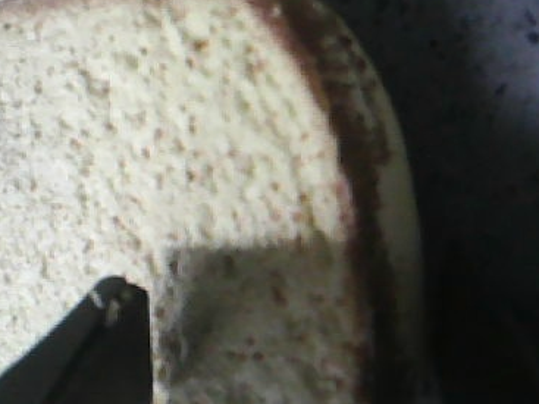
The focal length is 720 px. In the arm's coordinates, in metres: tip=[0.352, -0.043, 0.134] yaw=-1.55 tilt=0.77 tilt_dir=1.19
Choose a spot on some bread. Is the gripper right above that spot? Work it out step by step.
Bread: at (191, 138)
Where the gripper would land: (291, 326)
Error right in the image ≈ -0.018 m
Error up in the image ≈ 0.029 m
Image right, in the arm's axes = (cos(yaw), sin(yaw)) = (cos(-1.55), sin(-1.55)) = (0.021, -1.000)
Image up, in the arm's axes = (-sin(yaw), cos(yaw)) = (1.000, 0.021)
Move = error right × image right + error up × image up = -0.018 × (0.021, -1.000) + 0.029 × (1.000, 0.021) = (0.029, 0.019) m
Target = tip + move = (0.352, -0.043) + (0.029, 0.019) = (0.381, -0.024) m
Distance to move = √(0.029² + 0.019²) = 0.035 m
Lined up (within 0.02 m)? 0.035 ≥ 0.02, so no
